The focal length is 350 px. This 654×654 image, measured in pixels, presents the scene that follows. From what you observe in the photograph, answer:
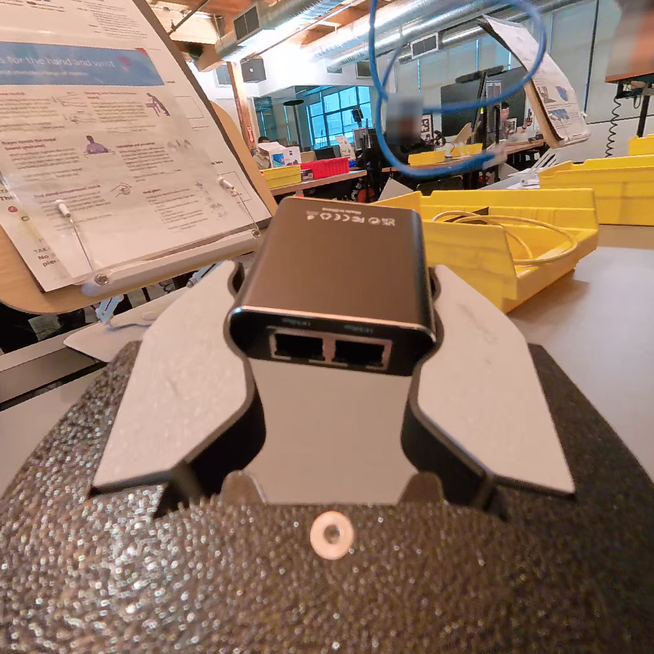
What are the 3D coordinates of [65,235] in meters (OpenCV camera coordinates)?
(-0.257, -0.092, 0.343)

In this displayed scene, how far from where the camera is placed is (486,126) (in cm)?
214.7

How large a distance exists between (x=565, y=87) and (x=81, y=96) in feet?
4.470

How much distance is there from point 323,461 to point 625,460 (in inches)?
7.84

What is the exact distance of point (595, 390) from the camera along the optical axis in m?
0.260

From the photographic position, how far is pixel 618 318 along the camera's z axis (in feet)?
1.116

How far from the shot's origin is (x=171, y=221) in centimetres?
41.0

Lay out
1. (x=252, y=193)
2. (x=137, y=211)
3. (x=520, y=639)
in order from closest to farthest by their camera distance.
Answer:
(x=520, y=639) < (x=137, y=211) < (x=252, y=193)

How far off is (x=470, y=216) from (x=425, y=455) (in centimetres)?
49.2

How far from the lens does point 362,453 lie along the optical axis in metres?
0.244

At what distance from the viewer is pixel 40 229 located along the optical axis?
0.334 metres

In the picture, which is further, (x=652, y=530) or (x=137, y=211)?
(x=137, y=211)

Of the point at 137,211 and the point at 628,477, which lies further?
the point at 137,211

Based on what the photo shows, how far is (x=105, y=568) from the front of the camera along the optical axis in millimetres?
50

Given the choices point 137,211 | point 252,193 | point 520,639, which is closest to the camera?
point 520,639

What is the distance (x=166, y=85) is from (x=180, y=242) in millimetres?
237

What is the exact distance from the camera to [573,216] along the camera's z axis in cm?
44.3

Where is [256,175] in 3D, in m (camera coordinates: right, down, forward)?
(-0.106, -0.231, 0.510)

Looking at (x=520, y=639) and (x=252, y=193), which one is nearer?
(x=520, y=639)

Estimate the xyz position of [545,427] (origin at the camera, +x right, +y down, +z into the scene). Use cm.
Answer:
(4.2, 1.9, 6.9)

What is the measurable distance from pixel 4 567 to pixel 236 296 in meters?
0.069

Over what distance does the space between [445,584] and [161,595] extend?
0.117 ft

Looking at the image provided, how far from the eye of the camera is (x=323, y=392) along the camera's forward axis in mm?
310
